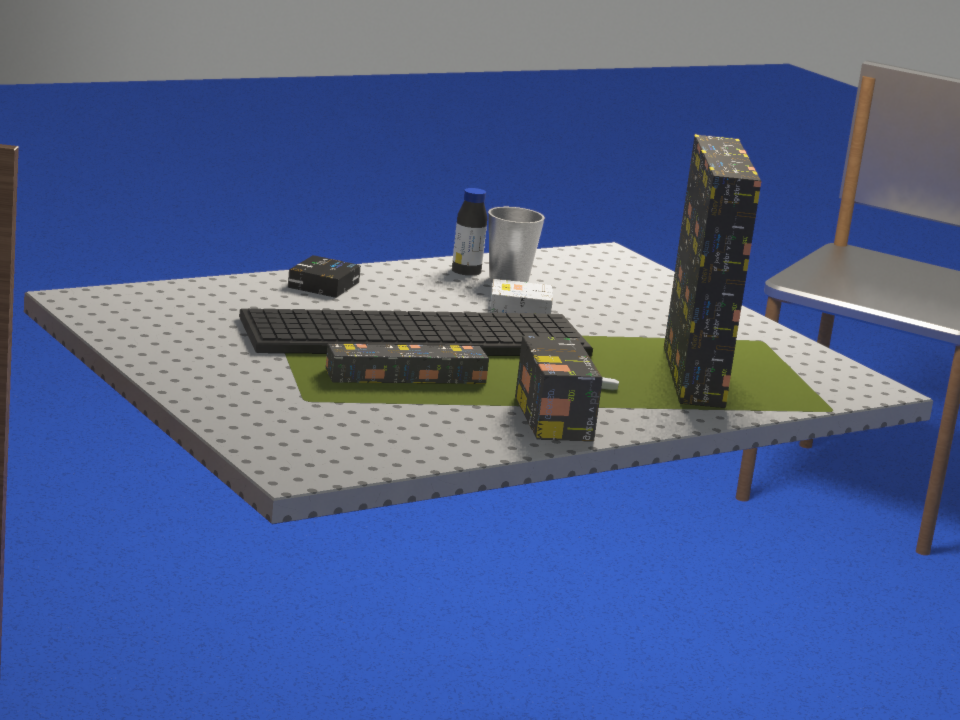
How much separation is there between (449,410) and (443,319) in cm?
28.0

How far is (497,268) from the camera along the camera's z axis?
2893 mm

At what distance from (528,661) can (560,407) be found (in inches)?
46.74

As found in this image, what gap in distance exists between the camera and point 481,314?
8.908ft

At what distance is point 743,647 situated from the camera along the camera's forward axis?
358.9 centimetres

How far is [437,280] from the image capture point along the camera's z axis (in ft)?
9.486

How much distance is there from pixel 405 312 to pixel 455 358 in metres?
0.213

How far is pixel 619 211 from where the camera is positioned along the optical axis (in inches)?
245.00

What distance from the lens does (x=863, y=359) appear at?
5.148 m

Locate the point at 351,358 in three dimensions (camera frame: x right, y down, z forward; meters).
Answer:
(-0.152, -0.002, 2.462)

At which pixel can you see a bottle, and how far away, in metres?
(470,234), 2.908 metres

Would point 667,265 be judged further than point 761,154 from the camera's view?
No

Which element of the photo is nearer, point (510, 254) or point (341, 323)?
point (341, 323)

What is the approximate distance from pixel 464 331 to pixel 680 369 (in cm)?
28.8

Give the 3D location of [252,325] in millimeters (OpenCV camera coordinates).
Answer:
(-283, -43, 2586)

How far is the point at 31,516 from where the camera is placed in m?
3.776

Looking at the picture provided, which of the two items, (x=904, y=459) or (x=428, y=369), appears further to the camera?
(x=904, y=459)

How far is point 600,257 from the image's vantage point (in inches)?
121.45
